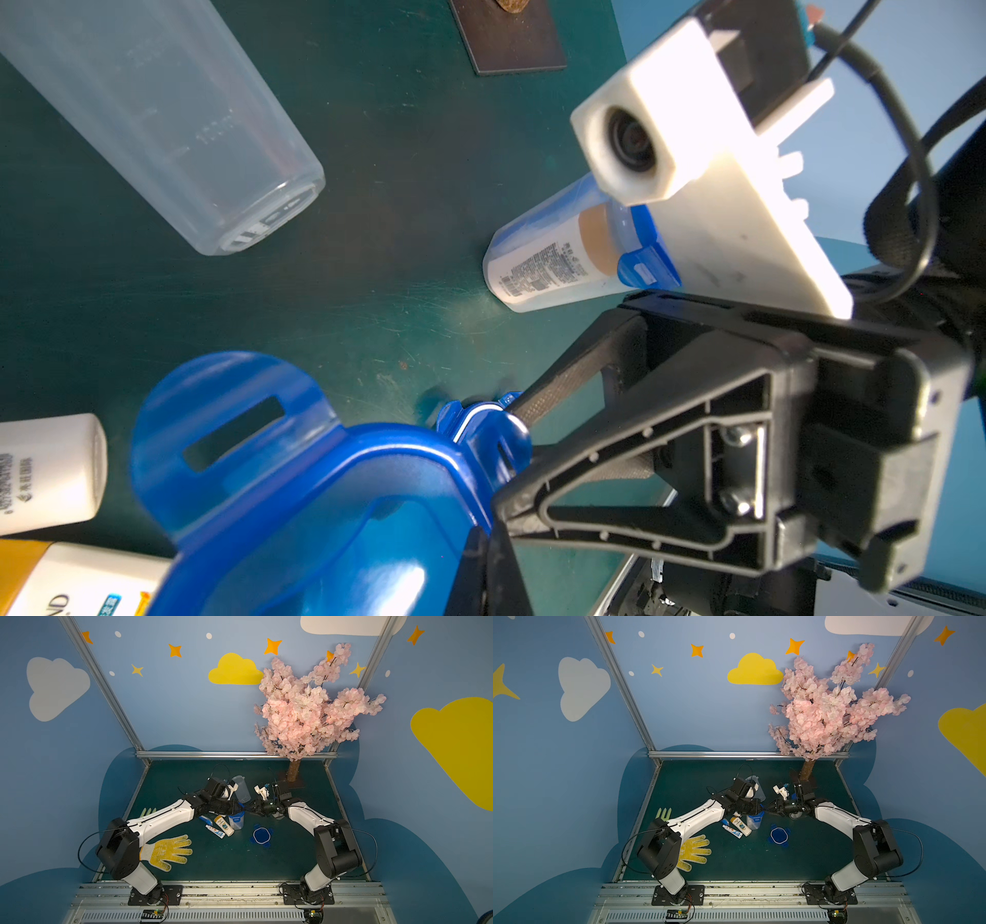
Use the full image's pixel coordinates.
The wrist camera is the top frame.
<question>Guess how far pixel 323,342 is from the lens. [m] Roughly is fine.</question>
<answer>0.21 m</answer>
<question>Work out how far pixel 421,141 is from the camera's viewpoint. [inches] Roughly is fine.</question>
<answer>10 in</answer>
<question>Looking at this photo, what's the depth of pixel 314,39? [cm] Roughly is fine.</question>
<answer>21 cm</answer>
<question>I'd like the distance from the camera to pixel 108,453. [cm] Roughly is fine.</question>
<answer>15 cm</answer>
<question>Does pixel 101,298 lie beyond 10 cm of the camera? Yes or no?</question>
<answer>yes</answer>
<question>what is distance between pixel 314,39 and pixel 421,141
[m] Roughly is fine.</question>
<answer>0.08 m</answer>
